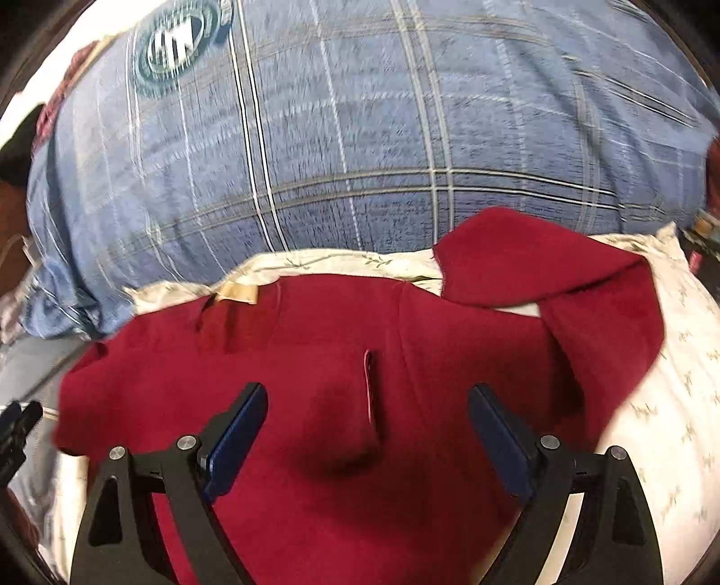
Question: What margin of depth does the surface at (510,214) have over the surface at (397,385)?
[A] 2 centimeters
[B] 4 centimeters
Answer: [B] 4 centimeters

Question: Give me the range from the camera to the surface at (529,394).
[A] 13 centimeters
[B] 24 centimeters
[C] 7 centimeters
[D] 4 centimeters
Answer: [A] 13 centimeters

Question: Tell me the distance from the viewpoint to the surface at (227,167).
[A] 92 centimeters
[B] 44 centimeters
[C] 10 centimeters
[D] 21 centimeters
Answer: [D] 21 centimeters

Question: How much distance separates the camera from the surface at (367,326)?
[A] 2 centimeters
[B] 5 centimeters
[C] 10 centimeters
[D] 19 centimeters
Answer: [D] 19 centimeters

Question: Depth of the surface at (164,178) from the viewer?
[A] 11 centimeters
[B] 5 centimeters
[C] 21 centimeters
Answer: [C] 21 centimeters

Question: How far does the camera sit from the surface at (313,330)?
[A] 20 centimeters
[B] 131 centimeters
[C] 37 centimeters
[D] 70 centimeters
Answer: [A] 20 centimeters

